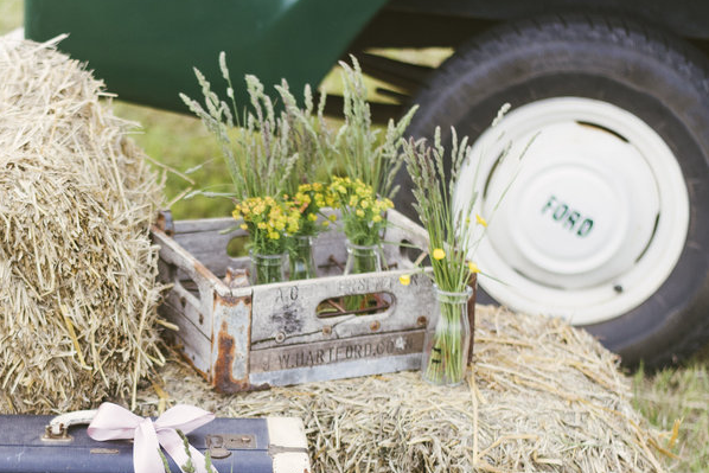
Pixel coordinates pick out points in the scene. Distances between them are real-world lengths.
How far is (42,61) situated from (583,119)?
157 cm

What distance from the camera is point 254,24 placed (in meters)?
3.49

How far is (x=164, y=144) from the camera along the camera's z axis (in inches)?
218

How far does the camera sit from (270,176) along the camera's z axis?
3.05m

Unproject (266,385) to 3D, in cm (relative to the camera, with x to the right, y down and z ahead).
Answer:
(-20, 34, 287)

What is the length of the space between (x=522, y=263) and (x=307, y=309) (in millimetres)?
1130

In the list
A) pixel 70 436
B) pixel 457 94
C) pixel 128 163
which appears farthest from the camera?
pixel 457 94

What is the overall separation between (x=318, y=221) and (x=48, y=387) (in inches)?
33.2

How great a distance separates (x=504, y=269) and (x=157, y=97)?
115cm

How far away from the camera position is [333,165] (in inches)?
126

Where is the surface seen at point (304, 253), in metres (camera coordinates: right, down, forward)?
(-0.12, 0.04, 3.05)

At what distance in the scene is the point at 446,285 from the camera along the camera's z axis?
2.90 m

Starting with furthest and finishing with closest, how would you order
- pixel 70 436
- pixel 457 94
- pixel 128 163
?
pixel 457 94 → pixel 128 163 → pixel 70 436

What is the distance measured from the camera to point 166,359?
2996 millimetres

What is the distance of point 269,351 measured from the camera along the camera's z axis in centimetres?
285

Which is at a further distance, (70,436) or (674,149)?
(674,149)

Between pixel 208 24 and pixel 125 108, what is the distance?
7.69 feet

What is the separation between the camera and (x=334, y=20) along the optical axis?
348 centimetres

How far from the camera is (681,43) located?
3.71m

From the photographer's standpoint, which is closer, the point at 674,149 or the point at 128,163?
the point at 128,163

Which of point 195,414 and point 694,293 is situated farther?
point 694,293

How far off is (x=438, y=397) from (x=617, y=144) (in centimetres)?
119

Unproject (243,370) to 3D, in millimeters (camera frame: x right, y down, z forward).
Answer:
(-249, 301, 2819)
